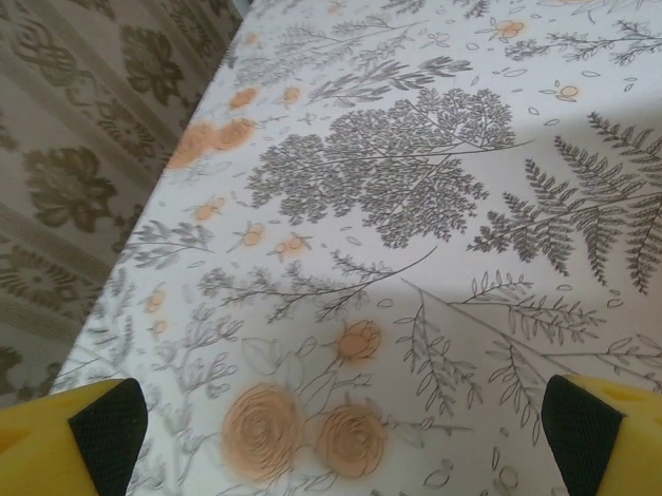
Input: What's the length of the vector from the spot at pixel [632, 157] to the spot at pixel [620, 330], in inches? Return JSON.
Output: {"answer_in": 3.1}
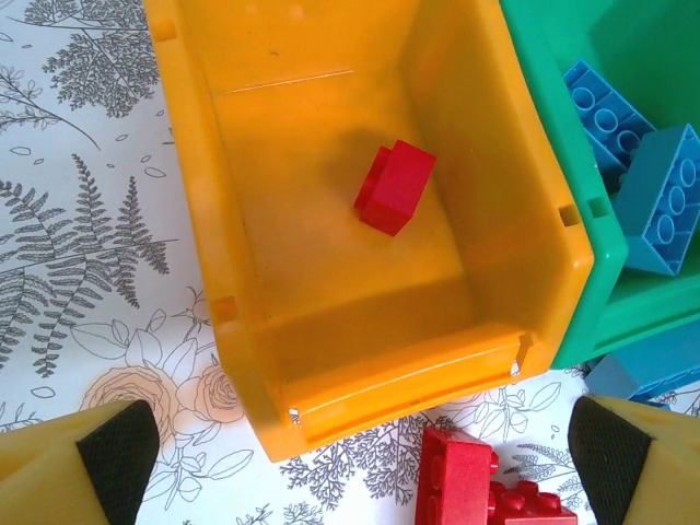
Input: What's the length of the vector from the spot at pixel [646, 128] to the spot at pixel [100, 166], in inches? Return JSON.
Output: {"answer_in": 10.7}
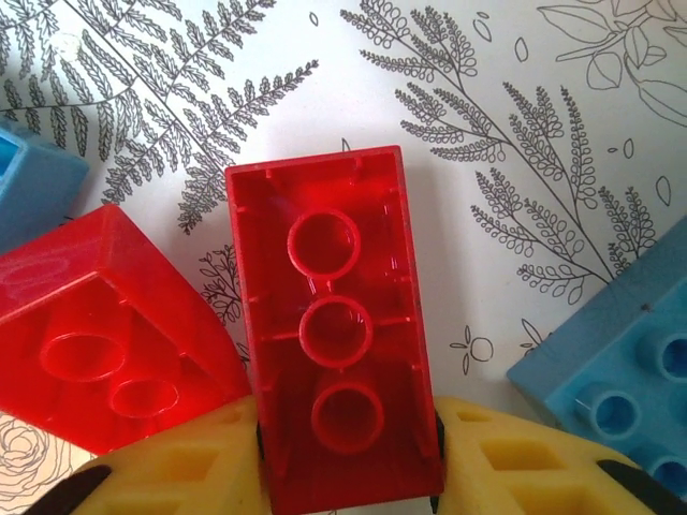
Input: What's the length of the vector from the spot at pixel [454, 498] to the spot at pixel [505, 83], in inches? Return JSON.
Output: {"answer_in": 3.5}
